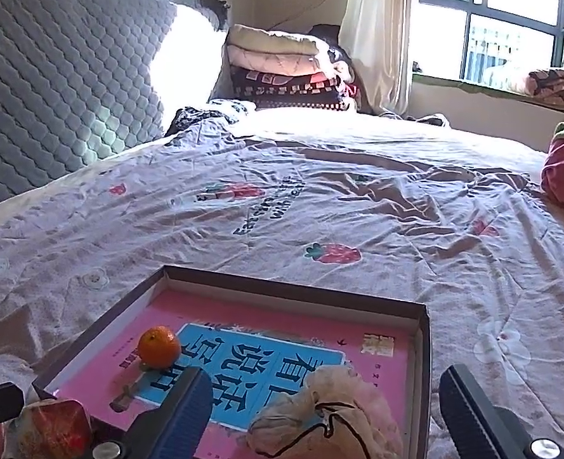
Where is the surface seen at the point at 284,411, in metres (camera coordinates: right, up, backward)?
(0.000, -0.124, -0.249)

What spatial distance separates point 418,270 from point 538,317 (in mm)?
171

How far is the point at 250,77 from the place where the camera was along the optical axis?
191.1cm

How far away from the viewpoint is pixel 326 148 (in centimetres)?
102.3

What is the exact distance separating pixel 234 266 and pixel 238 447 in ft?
0.924

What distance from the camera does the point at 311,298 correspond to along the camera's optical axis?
403 mm

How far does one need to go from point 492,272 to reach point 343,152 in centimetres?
54.4

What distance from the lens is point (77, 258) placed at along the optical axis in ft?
1.590

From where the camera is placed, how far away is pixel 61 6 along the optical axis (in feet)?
2.706

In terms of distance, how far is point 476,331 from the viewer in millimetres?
366

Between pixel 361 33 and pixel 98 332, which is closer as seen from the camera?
pixel 98 332

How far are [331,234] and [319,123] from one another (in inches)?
36.14

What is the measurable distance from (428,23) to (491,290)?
3264 mm

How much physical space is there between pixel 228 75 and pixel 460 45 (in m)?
2.251

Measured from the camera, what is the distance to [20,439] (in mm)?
193

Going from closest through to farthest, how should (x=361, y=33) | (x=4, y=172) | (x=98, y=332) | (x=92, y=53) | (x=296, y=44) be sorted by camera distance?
(x=98, y=332), (x=4, y=172), (x=92, y=53), (x=296, y=44), (x=361, y=33)

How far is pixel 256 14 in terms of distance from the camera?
8.476 ft

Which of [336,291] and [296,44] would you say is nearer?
[336,291]

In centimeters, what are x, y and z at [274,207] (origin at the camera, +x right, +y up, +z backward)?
(-1.3, 3.8, -66.4)

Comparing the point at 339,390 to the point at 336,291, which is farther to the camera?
the point at 336,291

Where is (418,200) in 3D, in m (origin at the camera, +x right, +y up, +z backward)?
(0.252, 0.057, -0.695)

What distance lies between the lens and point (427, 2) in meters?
2.847

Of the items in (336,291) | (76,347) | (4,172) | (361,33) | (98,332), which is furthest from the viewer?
(361,33)
